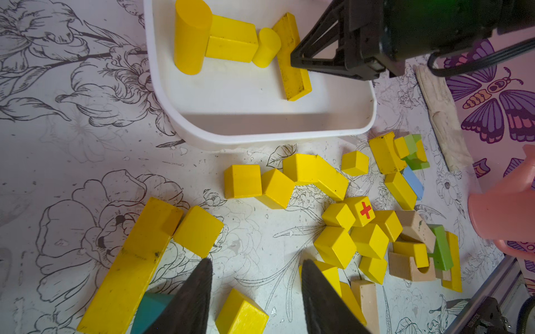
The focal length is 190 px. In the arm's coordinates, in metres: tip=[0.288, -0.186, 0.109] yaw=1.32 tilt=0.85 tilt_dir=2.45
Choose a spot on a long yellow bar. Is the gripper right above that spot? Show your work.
Long yellow bar: at (129, 266)
Where the gripper would land: (213, 246)
Gap right in the picture ≈ -0.066 m
Gap up in the picture ≈ -0.009 m
Picture right, in the arm's axes = (cos(yaw), sin(yaw)) = (cos(1.32), sin(1.32)) = (0.248, 0.969)
Picture up, in the arm's axes = (-sin(yaw), cos(yaw)) = (-0.969, 0.248)
Move = gap right × picture right + gap up × picture up = -0.066 × (0.248, 0.969) + (-0.009) × (-0.969, 0.248) = (-0.008, -0.066) m
New position = tip + move = (0.288, -0.186) + (-0.008, -0.066) = (0.280, -0.252) m
Distance to move = √((-0.008)² + (-0.066)²) = 0.066 m
Lined up (within 0.02 m)? 0.066 ≥ 0.02, so no
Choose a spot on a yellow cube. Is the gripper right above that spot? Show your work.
Yellow cube: at (242, 314)
Where the gripper would land: (213, 246)
Gap right in the picture ≈ 0.019 m
Gap up in the picture ≈ -0.047 m
Picture right, in the arm's axes = (cos(yaw), sin(yaw)) = (cos(1.32), sin(1.32)) = (0.248, 0.969)
Picture up, in the arm's axes = (-sin(yaw), cos(yaw)) = (-0.969, 0.248)
Move = gap right × picture right + gap up × picture up = 0.019 × (0.248, 0.969) + (-0.047) × (-0.969, 0.248) = (0.050, 0.007) m
New position = tip + move = (0.288, -0.186) + (0.050, 0.007) = (0.338, -0.179) m
Distance to move = √(0.050² + 0.007²) = 0.050 m
Lined up (within 0.02 m)? 0.050 ≥ 0.02, so no
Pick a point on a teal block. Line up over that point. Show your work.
Teal block: at (150, 309)
Where the gripper would land: (213, 246)
Gap right in the picture ≈ -0.049 m
Gap up in the picture ≈ -0.039 m
Picture right, in the arm's axes = (cos(yaw), sin(yaw)) = (cos(1.32), sin(1.32)) = (0.248, 0.969)
Picture up, in the arm's axes = (-sin(yaw), cos(yaw)) = (-0.969, 0.248)
Move = gap right × picture right + gap up × picture up = -0.049 × (0.248, 0.969) + (-0.039) × (-0.969, 0.248) = (0.026, -0.057) m
New position = tip + move = (0.288, -0.186) + (0.026, -0.057) = (0.314, -0.243) m
Distance to move = √(0.026² + (-0.057)²) = 0.063 m
Already lined up (within 0.02 m)? 0.063 ≥ 0.02, so no
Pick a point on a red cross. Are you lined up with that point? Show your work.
Red cross: at (364, 211)
Where the gripper would land: (213, 246)
Gap right in the picture ≈ 0.181 m
Gap up in the picture ≈ 0.033 m
Picture right, in the arm's axes = (cos(yaw), sin(yaw)) = (cos(1.32), sin(1.32)) = (0.248, 0.969)
Picture up, in the arm's axes = (-sin(yaw), cos(yaw)) = (-0.969, 0.248)
Move = gap right × picture right + gap up × picture up = 0.181 × (0.248, 0.969) + 0.033 × (-0.969, 0.248) = (0.013, 0.184) m
New position = tip + move = (0.288, -0.186) + (0.013, 0.184) = (0.301, -0.002) m
Distance to move = √(0.013² + 0.184²) = 0.184 m
Lined up (within 0.02 m)? 0.184 ≥ 0.02, so no
